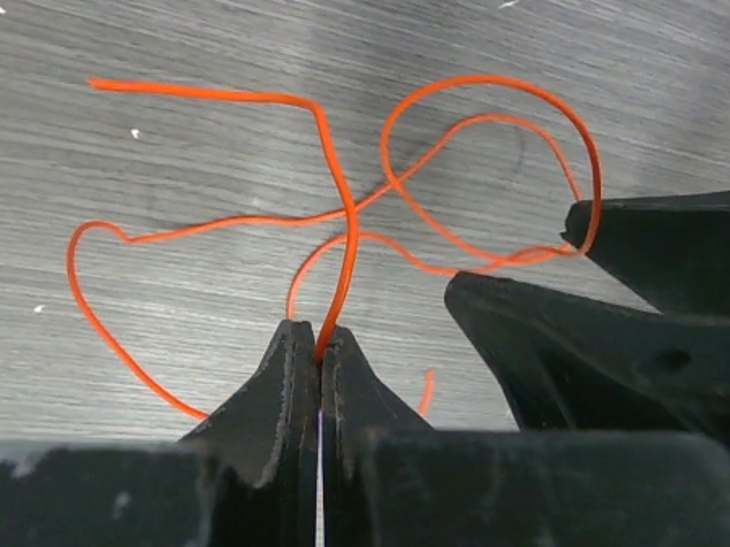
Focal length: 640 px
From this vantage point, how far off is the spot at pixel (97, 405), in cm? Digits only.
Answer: 24.2
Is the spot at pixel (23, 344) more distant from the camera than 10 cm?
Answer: yes
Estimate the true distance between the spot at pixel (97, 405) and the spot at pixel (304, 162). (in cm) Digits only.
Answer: 12.4
